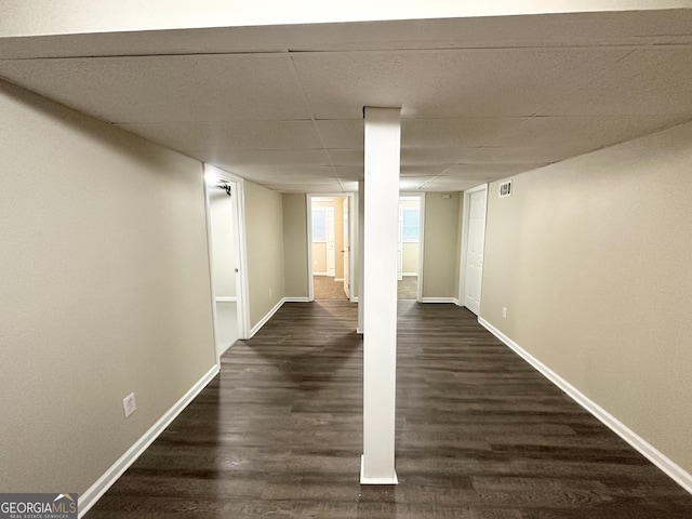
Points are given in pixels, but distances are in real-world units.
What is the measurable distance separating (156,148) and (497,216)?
3913mm

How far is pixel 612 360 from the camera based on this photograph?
2188 mm

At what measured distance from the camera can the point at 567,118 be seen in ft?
5.32

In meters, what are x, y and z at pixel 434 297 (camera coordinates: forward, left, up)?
(5.84, -1.69, -0.73)

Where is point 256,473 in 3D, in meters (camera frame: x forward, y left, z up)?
(1.85, 0.54, -1.29)

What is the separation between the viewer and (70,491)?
1.50 m

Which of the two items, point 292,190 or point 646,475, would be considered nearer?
point 646,475

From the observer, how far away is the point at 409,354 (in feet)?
11.6

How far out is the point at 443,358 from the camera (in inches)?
134

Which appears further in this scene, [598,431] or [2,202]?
[598,431]

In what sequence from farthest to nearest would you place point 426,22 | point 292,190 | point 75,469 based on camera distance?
point 292,190, point 75,469, point 426,22

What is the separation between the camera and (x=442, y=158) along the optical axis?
265cm

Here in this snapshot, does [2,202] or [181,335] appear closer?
[2,202]

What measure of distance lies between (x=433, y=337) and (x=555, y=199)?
7.01 feet

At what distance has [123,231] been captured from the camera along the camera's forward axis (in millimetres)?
1839

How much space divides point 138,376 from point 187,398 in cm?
70

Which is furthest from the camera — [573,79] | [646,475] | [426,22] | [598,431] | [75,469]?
[598,431]

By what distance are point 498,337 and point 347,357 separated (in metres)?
2.06

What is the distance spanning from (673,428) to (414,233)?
23.0 ft

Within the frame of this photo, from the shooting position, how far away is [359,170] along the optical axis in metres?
3.29

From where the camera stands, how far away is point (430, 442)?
6.88 ft

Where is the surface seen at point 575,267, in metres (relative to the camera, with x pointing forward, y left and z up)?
(2.57, -1.94, -0.07)

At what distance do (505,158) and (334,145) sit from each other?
1537 millimetres
